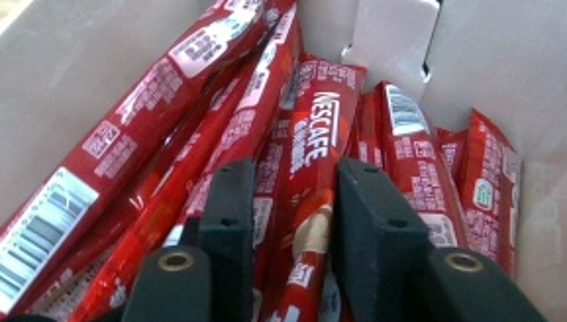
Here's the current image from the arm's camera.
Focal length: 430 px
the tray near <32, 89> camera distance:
99 millimeters
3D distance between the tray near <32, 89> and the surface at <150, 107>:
29 millimeters
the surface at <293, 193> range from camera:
100 millimeters
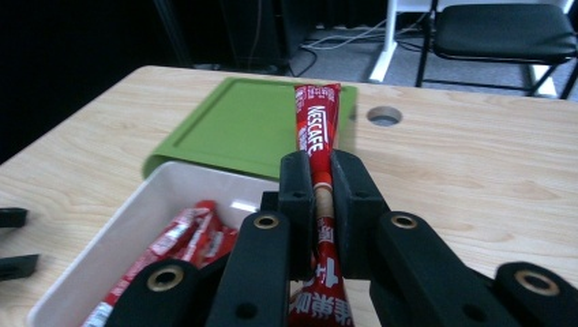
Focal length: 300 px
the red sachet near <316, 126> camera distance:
145 millimeters
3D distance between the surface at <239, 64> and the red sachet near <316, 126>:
1747 millimeters
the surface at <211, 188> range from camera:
243 millimeters
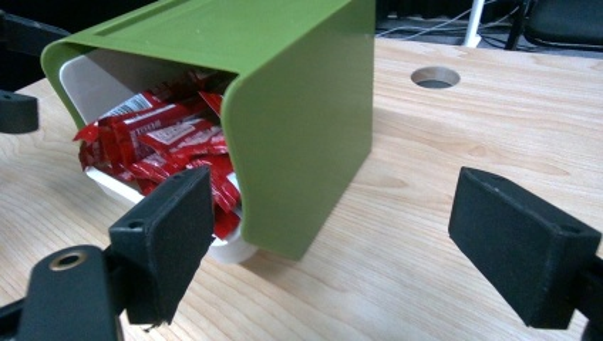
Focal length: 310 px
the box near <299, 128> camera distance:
148 millimeters
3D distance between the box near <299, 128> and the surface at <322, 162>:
40 millimeters
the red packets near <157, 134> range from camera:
160 millimeters
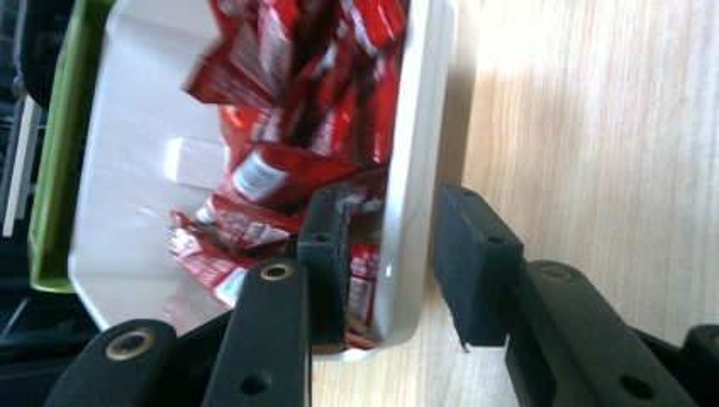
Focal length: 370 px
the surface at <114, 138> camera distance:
185 millimeters
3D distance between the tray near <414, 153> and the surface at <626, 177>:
67 millimeters
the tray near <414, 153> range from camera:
109 millimeters
